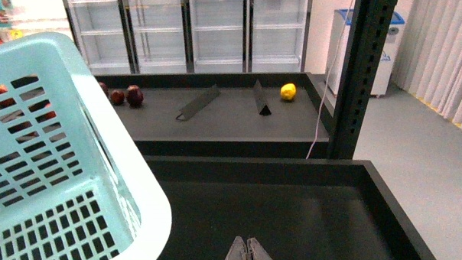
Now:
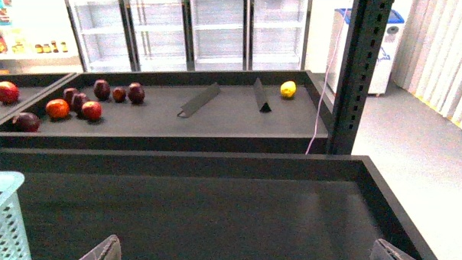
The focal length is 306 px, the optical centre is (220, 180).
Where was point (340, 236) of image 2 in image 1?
[342, 243]
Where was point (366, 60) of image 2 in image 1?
[367, 63]
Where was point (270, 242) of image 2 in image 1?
[271, 250]
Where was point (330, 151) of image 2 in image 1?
[331, 155]
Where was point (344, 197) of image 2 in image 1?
[346, 203]
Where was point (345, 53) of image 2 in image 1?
[346, 56]
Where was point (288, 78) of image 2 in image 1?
[288, 80]
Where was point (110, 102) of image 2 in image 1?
hidden
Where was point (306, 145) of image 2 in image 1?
[307, 149]
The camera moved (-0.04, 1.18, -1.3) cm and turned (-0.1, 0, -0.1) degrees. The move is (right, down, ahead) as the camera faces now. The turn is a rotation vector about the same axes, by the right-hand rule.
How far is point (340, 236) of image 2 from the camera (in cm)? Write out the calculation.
In image 1: (342, 243)
Lens distortion: small
Corrected for the turn = (342, 243) rotated by (0.1, 0, 0.1) degrees = (342, 243)
Disparity in y = 243 - 236 = 7 px, too small to triangulate
Depth ≈ 66.1 cm
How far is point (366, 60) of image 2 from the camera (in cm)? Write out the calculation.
In image 1: (367, 63)
Lens distortion: small
Corrected for the turn = (367, 63) rotated by (0.1, 0, 0.1) degrees = (367, 63)
Disparity in y = 63 - 60 = 3 px, too small to triangulate
Depth ≈ 67.7 cm
